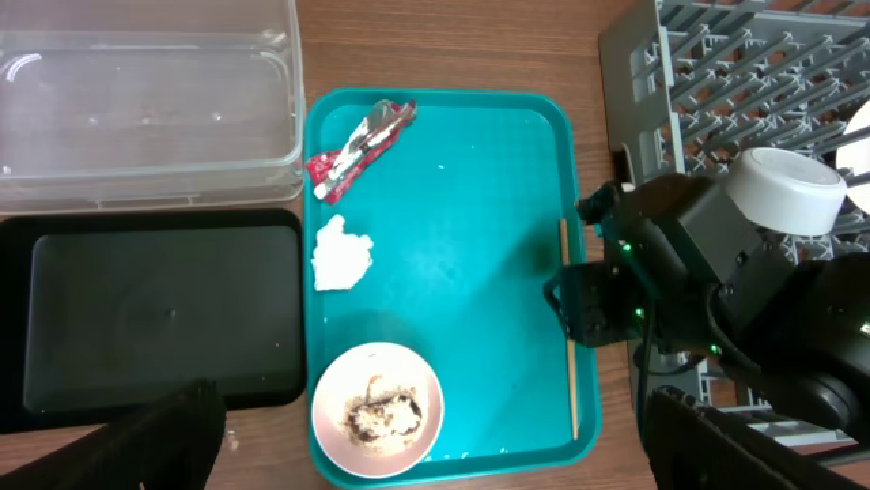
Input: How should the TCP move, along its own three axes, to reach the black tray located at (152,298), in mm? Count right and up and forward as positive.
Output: [-279, -164, 293]
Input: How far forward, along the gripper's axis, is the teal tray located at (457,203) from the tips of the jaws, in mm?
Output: 396
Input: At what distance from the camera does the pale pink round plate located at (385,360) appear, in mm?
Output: 432
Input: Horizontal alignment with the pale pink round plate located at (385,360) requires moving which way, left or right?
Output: left
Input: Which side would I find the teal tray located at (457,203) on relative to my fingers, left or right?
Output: right
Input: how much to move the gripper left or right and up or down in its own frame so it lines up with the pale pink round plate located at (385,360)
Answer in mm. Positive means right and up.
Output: [-50, -218]
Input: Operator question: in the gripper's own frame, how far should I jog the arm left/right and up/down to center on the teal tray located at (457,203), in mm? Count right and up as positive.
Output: [23, -103]
